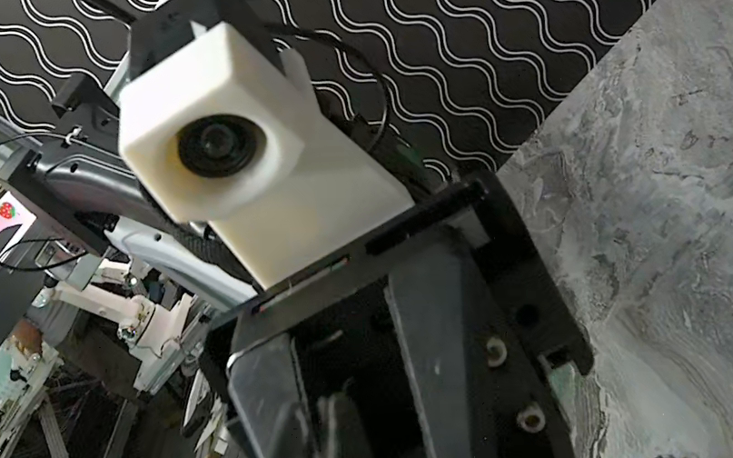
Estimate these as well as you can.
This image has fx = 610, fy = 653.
Input: Need depth of the spot at pixel [718, 63] from the camera. Round it.
Output: roughly 20 in
Input: Need depth of the spot at pixel [41, 103] from the camera. Round it.
Output: roughly 27 in
Input: Need depth of the spot at pixel [246, 106] from the camera. Round it.
Output: roughly 5 in
Input: Need depth of the spot at pixel [648, 37] from the camera. Round it.
Output: roughly 23 in
Input: Need depth of the spot at pixel [601, 423] from the camera. Round it.
Output: roughly 18 in
Input: Need depth of the spot at pixel [452, 38] from the camera. Round it.
Output: roughly 27 in
